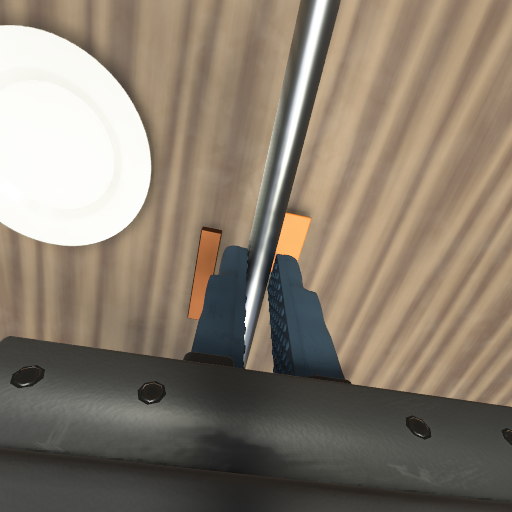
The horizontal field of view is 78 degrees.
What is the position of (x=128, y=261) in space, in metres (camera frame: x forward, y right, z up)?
(0.486, -0.196, -0.008)

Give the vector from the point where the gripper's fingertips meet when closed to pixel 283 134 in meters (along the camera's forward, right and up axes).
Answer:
(-0.032, 0.010, 0.052)

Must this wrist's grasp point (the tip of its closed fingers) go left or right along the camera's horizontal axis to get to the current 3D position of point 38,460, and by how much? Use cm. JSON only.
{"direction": "left", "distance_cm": 3.1}

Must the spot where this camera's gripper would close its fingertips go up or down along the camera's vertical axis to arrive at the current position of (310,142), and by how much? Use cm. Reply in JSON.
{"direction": "up", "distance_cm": 15.3}

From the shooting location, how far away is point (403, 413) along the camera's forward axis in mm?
63

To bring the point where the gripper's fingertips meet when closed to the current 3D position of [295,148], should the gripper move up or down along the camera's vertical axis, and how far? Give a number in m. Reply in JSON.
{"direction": "up", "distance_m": 0.048}

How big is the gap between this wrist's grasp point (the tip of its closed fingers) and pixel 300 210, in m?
0.31

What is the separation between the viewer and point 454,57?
1.212 feet

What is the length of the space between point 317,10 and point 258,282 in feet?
0.35

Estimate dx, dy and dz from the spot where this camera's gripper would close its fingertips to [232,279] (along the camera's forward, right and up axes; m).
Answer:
(-0.035, -0.010, -0.003)

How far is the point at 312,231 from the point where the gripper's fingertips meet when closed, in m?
0.33

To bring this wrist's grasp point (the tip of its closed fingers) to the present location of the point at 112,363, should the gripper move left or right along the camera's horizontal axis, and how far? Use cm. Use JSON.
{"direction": "left", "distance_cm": 2.8}

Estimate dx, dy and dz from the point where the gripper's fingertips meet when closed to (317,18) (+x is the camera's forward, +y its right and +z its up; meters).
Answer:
(-0.048, 0.019, 0.084)

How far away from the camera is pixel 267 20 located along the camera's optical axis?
352 mm

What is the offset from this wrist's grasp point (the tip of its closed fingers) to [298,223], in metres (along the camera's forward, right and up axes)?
(0.287, 0.058, 0.051)

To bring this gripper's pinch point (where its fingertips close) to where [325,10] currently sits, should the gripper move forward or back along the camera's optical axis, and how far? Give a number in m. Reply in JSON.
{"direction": "back", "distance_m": 0.050}

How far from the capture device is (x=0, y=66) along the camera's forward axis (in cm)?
35.6

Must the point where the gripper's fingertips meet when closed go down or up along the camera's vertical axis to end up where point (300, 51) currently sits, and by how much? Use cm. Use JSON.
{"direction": "up", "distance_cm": 7.6}
